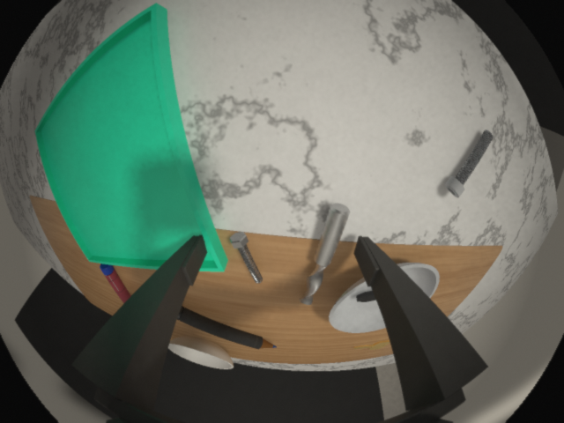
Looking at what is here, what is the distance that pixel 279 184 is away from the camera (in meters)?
0.09

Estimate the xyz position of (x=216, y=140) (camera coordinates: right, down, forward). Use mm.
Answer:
(-31, -34, 83)

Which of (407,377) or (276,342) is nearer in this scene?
(407,377)

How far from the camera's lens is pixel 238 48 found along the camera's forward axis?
0.200ft

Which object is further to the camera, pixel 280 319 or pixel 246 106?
pixel 280 319

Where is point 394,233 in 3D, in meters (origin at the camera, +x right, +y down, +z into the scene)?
(0.071, 0.014, 0.106)

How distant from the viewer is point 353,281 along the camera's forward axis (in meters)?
0.13

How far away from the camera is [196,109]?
7.5 centimetres

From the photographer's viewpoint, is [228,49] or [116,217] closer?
[228,49]

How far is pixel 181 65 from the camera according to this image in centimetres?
6.3

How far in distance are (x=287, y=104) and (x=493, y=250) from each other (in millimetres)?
258

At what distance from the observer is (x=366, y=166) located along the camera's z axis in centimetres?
8.7

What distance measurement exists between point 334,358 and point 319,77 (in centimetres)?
34.0

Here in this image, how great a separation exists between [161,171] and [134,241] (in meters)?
0.07

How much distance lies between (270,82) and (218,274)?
12.6cm

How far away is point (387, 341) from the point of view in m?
0.20

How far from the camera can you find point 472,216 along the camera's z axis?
3.82 inches
